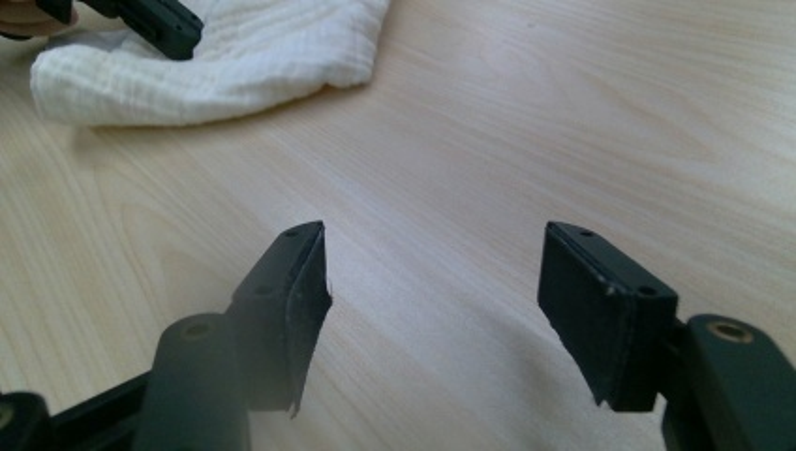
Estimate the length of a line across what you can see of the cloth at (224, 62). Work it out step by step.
True size ≈ 17.3 cm
Opposite edges: (32, 62), (372, 62)
Size in pixels = 372 - 32 = 340 px
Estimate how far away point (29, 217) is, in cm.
19.6
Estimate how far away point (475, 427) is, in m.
0.117
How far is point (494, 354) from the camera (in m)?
0.127
